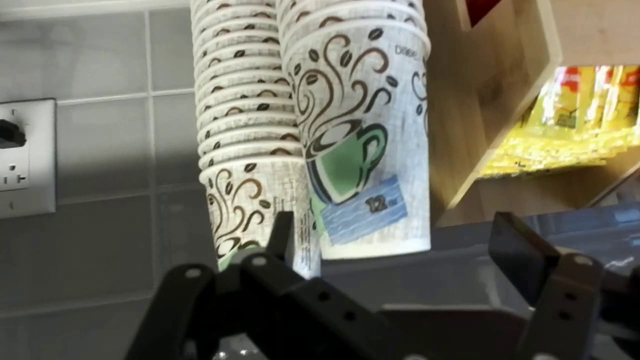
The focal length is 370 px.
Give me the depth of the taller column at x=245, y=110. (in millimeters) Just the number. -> 224
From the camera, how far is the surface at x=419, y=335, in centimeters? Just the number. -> 8.6
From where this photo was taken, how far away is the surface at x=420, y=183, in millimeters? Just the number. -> 188
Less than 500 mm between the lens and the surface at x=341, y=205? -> yep
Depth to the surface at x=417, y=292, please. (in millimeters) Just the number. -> 373
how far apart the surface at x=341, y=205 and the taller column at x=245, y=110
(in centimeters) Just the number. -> 8.7
